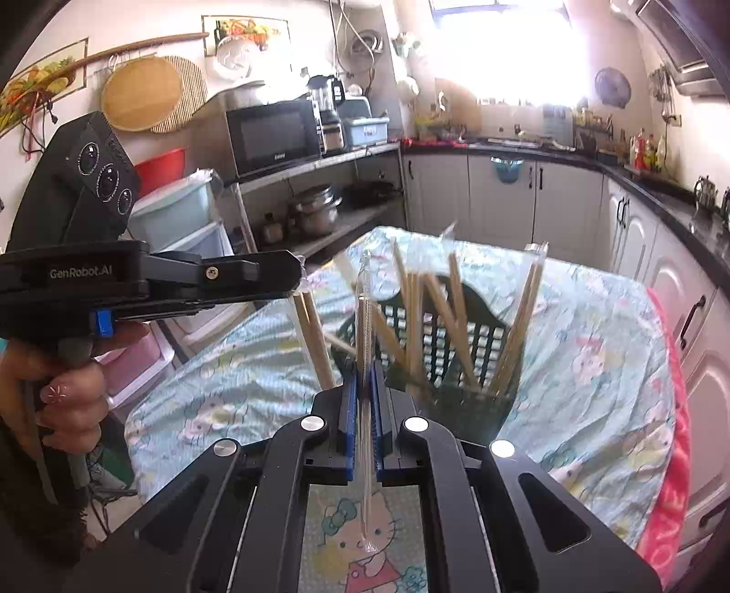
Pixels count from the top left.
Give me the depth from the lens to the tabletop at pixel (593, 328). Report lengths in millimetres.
Approx. 337 millimetres
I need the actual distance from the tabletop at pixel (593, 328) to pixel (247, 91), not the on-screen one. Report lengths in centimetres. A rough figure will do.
Approx. 116 centimetres
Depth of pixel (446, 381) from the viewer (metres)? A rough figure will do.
Approx. 0.23 metres
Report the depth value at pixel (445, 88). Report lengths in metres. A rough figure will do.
Approx. 1.55 metres
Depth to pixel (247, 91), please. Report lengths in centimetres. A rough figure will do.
Approx. 72 centimetres
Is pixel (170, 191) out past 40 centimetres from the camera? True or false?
True
